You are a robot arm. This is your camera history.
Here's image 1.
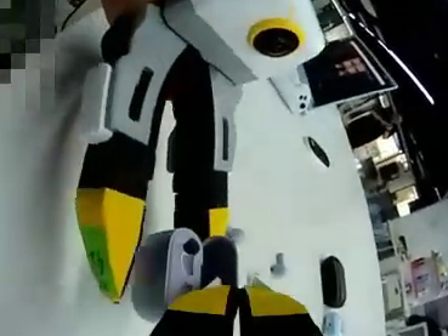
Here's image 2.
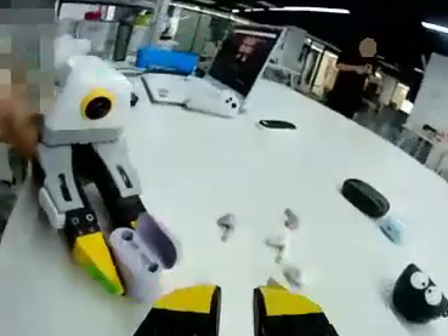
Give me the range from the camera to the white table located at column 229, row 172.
366 mm
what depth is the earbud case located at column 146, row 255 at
165 mm
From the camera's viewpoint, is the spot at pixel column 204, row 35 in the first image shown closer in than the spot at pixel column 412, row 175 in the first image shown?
yes
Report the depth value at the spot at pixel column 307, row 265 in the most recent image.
232 mm
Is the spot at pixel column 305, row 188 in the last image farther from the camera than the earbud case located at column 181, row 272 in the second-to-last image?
yes
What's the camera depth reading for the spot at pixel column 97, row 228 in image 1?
96 mm
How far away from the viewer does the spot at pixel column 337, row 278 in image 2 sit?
221 mm
